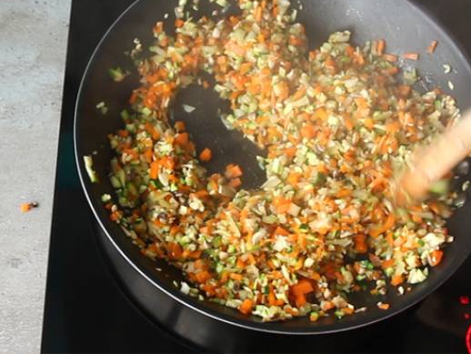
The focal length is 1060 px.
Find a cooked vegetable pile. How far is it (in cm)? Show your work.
Location: (305, 164)
Opposite edges: (133, 55), (427, 268)
Span in the image = √((427 - 133)² + (268 - 55)²) = 363 px
Real span ≈ 24.6 cm
Distance from the camera = focal length · real span / span in the image = 1060 · 24.6 / 363 = 71.8 cm
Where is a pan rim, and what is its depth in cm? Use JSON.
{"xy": [276, 325], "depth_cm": 63.2}
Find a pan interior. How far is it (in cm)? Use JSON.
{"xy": [318, 17], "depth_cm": 78.3}
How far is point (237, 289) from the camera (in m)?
0.68
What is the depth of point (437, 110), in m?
0.75
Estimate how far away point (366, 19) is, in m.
0.77
